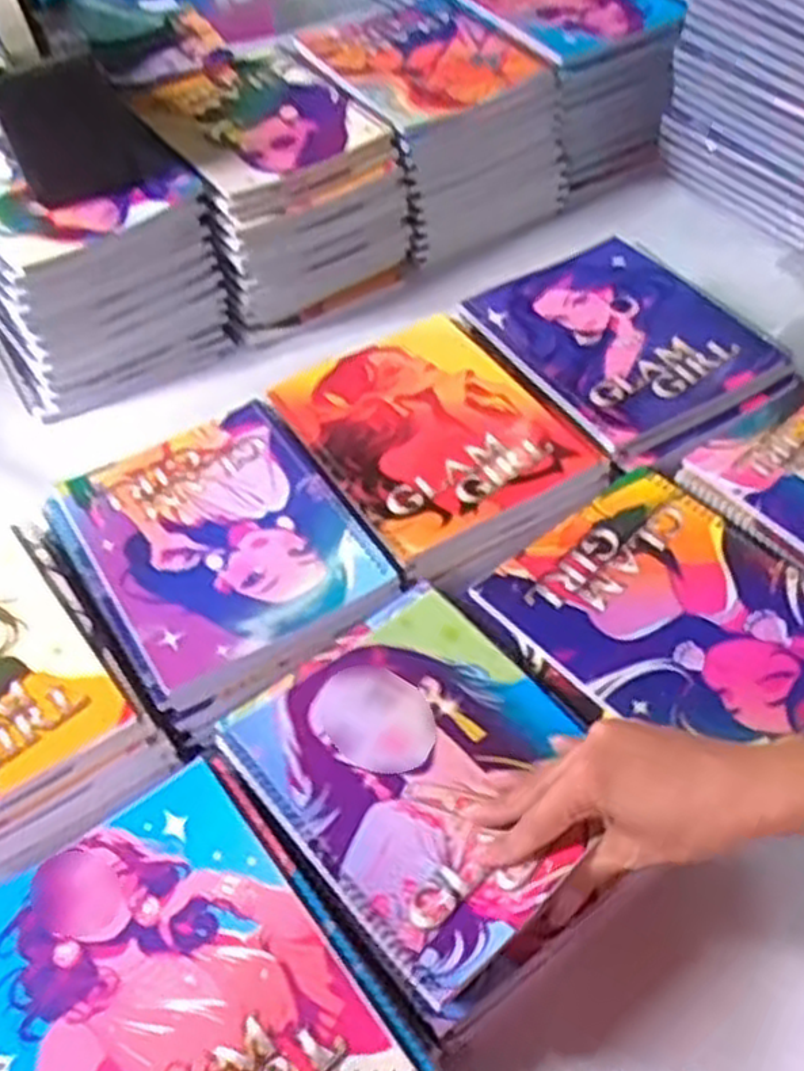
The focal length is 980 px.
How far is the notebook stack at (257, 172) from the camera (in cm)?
83.2
